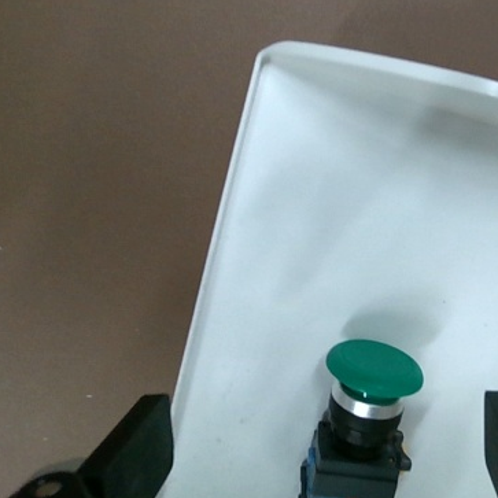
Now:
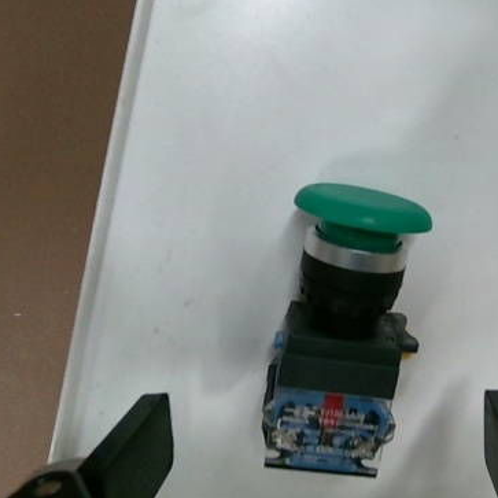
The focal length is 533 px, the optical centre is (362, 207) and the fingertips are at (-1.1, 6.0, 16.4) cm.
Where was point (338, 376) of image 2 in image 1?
[354, 488]
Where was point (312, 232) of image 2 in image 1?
[337, 384]
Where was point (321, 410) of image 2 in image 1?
out of view
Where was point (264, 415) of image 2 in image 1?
out of view
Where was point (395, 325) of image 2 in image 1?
[395, 444]
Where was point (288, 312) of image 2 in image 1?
[317, 429]
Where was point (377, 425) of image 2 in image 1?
out of view
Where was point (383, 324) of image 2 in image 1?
[386, 446]
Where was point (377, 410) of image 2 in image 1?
out of view
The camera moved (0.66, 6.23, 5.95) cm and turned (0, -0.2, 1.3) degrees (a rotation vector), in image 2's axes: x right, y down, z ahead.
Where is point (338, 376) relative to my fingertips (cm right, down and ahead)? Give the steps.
In image 1: (354, 488)
Lens distortion: small
Without the rotation = (354, 488) rotated by (0, 0.2, -1.3) degrees = (362, 488)
Parallax in y = 488 - 376 = 112 px
Pixels from centre = 488 - 207 = 281 px
Depth = (focal length * move down - pixels from centre * move ahead) / parallax = (533 * 6.23 - 281 * 5.95) / 112 = (3320.59 - 1671.95) / 112 = 1648.64 / 112 = 14.7 cm
Right of the camera = (x - centre x) * depth / focal length = (338 - 362) * 14.7 / 533 = -0.7 cm
Down from the camera = (y - centre y) * depth / focal length = (376 - 207) * 14.7 / 533 = 4.7 cm
From the fingertips = (right, down, depth) - fingertips = (-0.7, 4.7, 14.7) - (-1.1, 6.0, 16.4) = (0.4, -1.3, -1.7) cm
If I closed now, would that point be between the fingertips? maybe
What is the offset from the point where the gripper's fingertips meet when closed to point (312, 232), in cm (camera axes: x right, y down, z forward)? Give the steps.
In image 1: (337, 384)
Lens distortion: small
Without the rotation = (337, 384) rotated by (0, 0.2, -1.3) degrees = (343, 384)
Parallax in y = 384 - 232 = 152 px
Pixels from centre = 384 - 207 = 177 px
Depth = (focal length * move down - pixels from centre * move ahead) / parallax = (533 * 6.23 - 177 * 5.95) / 152 = (3320.59 - 1053.15) / 152 = 2267.44 / 152 = 14.9 cm
Right of the camera = (x - centre x) * depth / focal length = (312 - 362) * 14.9 / 533 = -1.4 cm
Down from the camera = (y - centre y) * depth / focal length = (232 - 207) * 14.9 / 533 = 0.7 cm
From the fingertips = (right, down, depth) - fingertips = (-1.4, 0.7, 14.9) - (-1.1, 6.0, 16.4) = (-0.3, -5.3, -1.5) cm
If I closed now, would that point be between the fingertips? no
